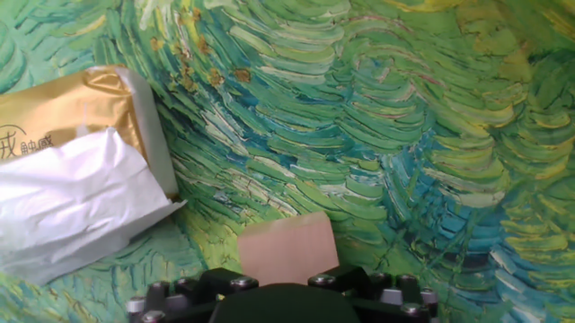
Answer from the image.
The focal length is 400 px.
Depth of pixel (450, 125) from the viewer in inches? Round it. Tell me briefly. Depth: 12 in.
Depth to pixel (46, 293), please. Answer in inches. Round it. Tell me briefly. Looks like 12 in.
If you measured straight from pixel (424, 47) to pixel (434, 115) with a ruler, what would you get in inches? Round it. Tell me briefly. Just about 2 in.
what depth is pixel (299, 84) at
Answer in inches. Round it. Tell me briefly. It's roughly 12 in from the lens.
